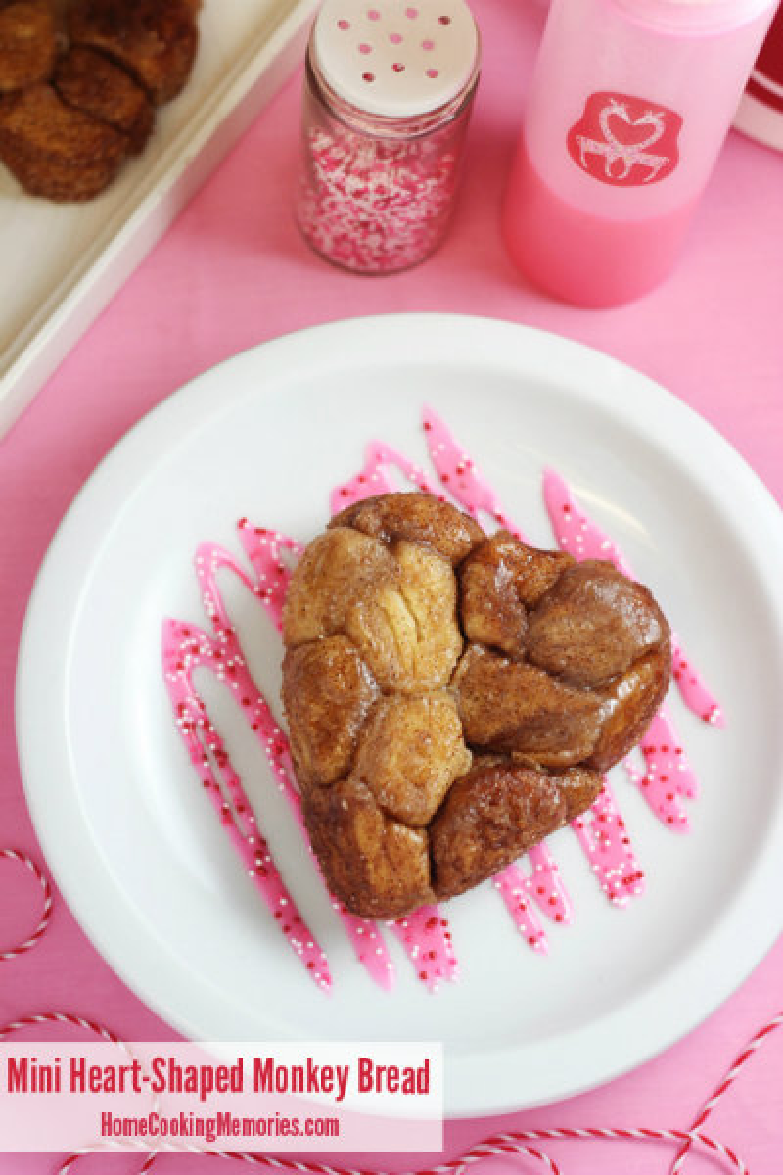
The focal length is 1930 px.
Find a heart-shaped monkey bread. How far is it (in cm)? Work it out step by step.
Location: (455, 694)
Opposite edges: (337, 893), (537, 553)
Size in pixels = sqrt((537 - 337)**2 + (893 - 553)**2) = 394 px
True size ~ 10.2 cm
Depth = focal length * true size / size in pixels = 1930 * 10.2 / 394 = 50.0 cm
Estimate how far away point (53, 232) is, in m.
0.563
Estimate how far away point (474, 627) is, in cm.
50.2
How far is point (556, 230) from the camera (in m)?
0.547
